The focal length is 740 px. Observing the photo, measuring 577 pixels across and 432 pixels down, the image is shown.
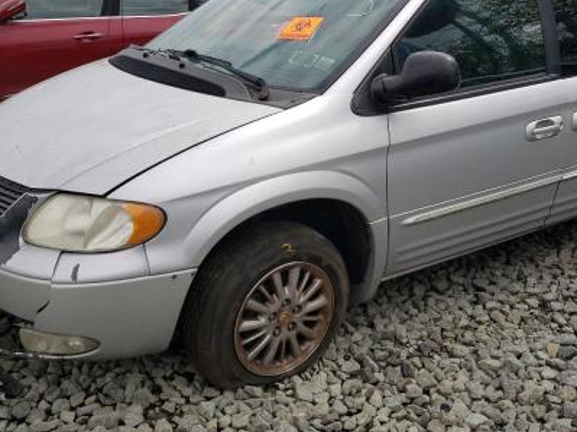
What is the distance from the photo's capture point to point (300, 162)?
8.99 ft

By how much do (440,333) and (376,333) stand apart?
299mm

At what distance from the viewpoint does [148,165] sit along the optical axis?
2585 mm

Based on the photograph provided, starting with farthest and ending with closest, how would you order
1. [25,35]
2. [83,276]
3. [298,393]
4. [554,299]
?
[25,35] → [554,299] → [298,393] → [83,276]

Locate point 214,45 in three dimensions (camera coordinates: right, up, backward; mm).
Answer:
(-342, 794, -3417)

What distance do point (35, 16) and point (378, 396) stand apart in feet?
18.6

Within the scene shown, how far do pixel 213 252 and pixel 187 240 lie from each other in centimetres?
17

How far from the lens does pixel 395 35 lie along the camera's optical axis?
9.73 feet

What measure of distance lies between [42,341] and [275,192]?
95 cm

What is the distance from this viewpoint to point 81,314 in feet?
8.33

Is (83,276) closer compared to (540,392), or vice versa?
(83,276)

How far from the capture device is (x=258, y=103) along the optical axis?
9.35 ft

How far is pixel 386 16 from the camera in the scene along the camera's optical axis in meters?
3.00

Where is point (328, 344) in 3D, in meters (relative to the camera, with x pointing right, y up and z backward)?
(0.17, -0.54, -3.12)

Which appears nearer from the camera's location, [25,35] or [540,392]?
[540,392]

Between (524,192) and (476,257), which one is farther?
(476,257)

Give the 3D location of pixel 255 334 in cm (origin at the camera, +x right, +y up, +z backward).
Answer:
(-12, -45, -287)

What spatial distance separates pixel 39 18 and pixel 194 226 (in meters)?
5.38

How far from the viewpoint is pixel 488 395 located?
2987mm

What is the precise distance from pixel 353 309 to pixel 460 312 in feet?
1.73

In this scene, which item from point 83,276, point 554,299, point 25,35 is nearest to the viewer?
point 83,276

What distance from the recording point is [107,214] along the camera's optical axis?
2.53m

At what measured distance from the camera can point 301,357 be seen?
303 centimetres
